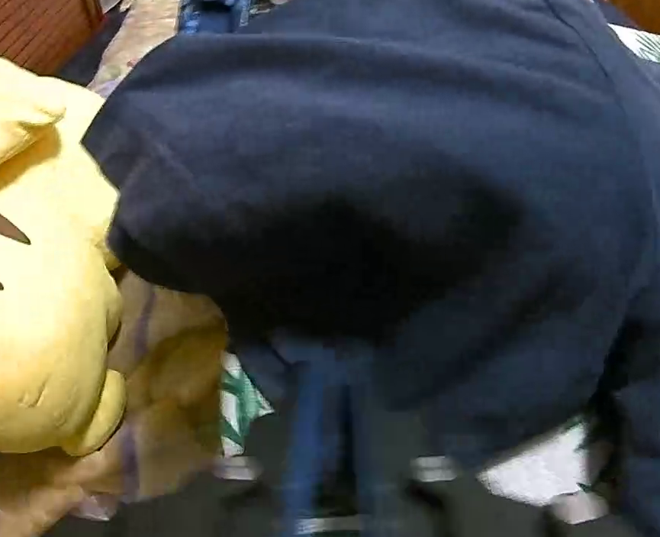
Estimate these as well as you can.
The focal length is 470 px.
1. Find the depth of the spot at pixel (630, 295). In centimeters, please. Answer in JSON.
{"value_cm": 11.4}
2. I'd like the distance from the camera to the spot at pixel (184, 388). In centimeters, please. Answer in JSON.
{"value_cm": 39.6}
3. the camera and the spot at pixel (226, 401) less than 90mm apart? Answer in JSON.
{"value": false}
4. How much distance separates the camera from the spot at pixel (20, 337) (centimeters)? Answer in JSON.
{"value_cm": 27.3}
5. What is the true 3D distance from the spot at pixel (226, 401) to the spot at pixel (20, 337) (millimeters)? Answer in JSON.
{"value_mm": 237}
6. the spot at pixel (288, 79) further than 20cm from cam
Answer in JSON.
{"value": false}
